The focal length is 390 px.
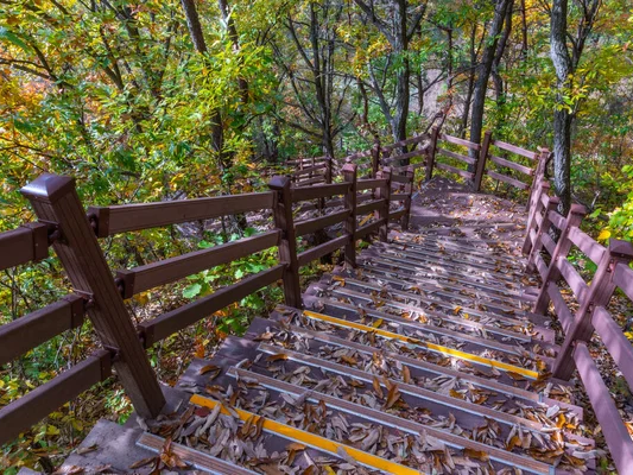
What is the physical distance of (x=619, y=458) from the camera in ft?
6.54

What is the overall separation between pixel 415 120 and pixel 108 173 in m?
15.9

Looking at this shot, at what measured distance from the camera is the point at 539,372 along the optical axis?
3112 millimetres

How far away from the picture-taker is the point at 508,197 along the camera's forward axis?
14135mm

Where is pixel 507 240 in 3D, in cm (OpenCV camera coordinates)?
(392, 6, 793)

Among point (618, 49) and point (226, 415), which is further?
point (618, 49)

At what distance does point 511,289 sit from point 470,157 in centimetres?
672

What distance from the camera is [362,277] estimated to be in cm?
497

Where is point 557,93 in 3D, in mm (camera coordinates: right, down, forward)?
(4484, -2681, 7176)

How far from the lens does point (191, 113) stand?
16.5 ft

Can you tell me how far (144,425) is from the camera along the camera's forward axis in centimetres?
213

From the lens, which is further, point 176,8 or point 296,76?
point 296,76

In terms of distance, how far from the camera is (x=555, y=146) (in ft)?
25.8

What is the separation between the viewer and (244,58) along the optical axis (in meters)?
5.43

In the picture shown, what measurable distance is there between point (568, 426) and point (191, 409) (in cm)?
228

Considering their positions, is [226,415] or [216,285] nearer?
[226,415]

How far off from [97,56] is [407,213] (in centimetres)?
629

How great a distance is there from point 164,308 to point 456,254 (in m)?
5.34

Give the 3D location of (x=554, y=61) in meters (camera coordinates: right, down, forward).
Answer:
(4.60, -3.41, 7.48)

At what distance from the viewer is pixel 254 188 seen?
273 inches

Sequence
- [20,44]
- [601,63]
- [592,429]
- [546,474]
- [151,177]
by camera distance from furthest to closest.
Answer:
[601,63] > [151,177] > [592,429] > [20,44] > [546,474]

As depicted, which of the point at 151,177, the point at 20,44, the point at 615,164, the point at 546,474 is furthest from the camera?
the point at 615,164

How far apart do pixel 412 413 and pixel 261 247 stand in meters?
1.63
